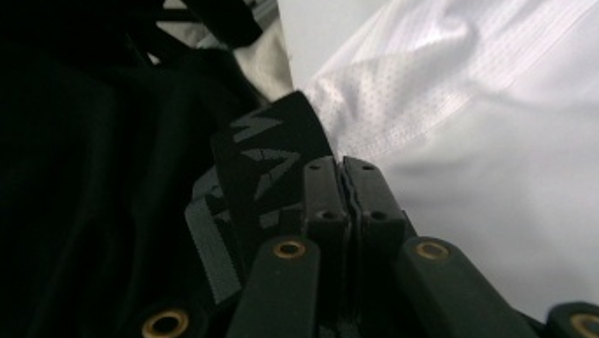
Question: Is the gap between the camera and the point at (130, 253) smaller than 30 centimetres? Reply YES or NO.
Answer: YES

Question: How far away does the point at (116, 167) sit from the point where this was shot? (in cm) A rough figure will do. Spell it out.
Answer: Twenty-five centimetres

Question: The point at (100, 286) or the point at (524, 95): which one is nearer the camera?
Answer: The point at (524, 95)

